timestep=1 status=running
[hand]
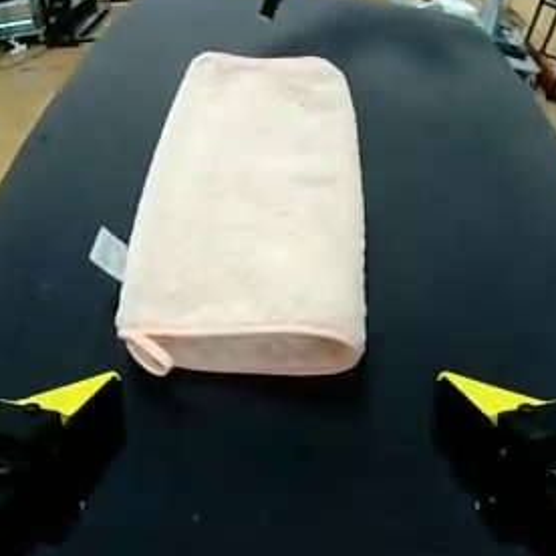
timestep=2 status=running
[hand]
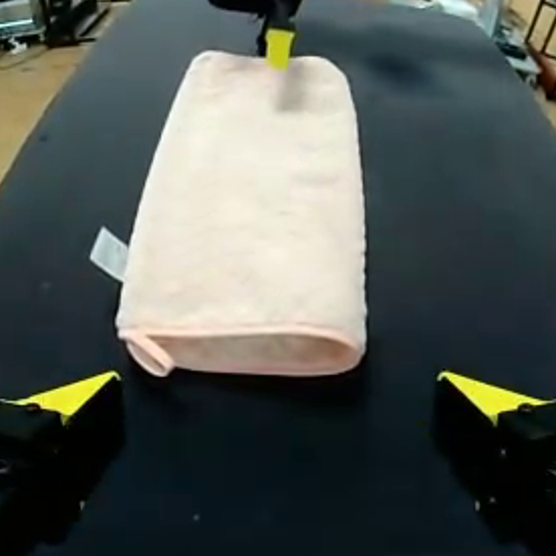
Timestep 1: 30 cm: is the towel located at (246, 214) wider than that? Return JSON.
{"answer": false}
